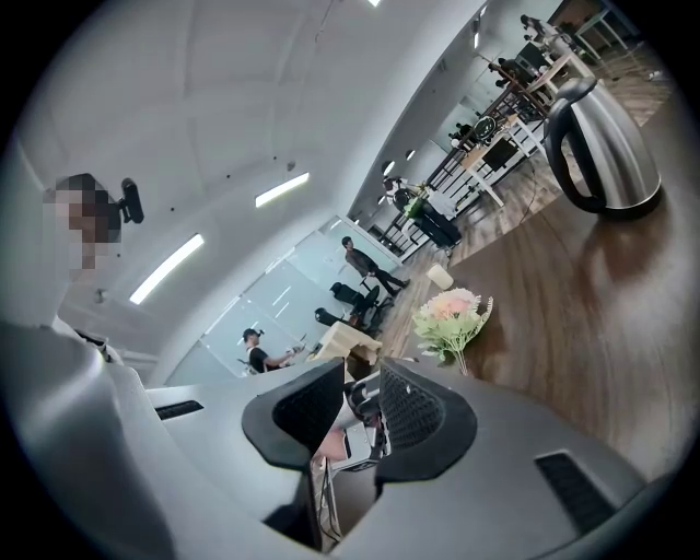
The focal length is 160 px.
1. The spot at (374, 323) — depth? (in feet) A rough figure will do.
about 10 ft
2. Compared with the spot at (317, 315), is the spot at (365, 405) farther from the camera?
nope
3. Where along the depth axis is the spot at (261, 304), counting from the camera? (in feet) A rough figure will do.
about 9 ft
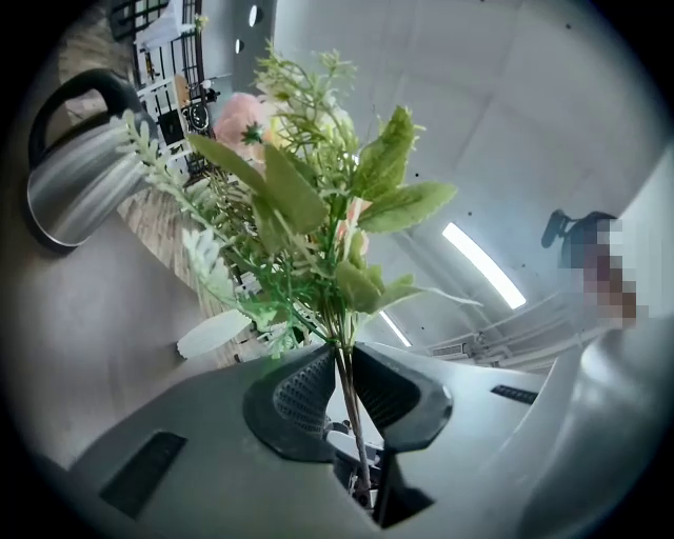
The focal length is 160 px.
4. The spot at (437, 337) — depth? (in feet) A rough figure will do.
about 10 ft
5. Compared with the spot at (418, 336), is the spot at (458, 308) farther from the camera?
nope
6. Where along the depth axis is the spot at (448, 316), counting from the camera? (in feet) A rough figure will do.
about 9 ft
